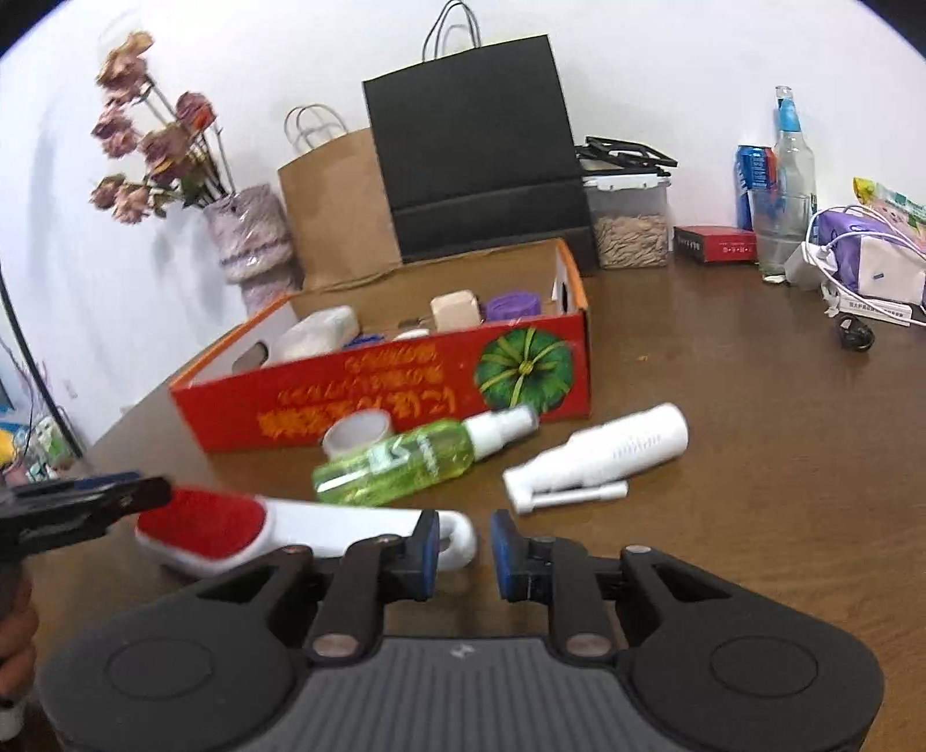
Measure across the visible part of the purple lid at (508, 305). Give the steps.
Physical size: about 5.3 cm
Endpoints: (485, 309), (540, 301)
Apparent size = sqrt((540 - 485)^2 + (309 - 301)^2) = 56 px
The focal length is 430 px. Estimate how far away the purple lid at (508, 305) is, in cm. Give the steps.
Distance = focal length * physical size / apparent size = 430 * 5.3 / 56 = 40.7 cm
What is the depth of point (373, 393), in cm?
27.0
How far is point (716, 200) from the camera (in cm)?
50.4
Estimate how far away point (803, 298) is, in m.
0.342
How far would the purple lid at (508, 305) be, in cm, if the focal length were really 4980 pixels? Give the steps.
Distance = focal length * physical size / apparent size = 4980 * 5.3 / 56 = 471.3 cm
